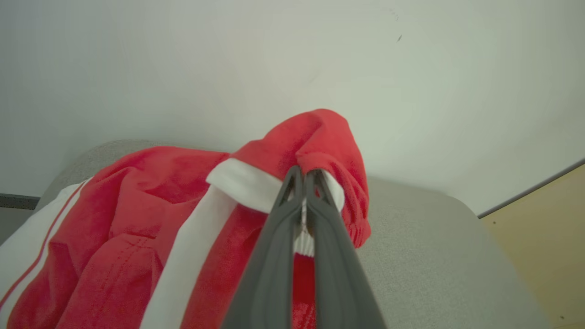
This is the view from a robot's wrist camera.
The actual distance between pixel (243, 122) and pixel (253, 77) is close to 79 mm.
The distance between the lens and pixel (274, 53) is 273 mm.
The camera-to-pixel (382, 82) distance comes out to 354 mm.
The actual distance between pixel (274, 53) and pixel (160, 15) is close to 126 mm.
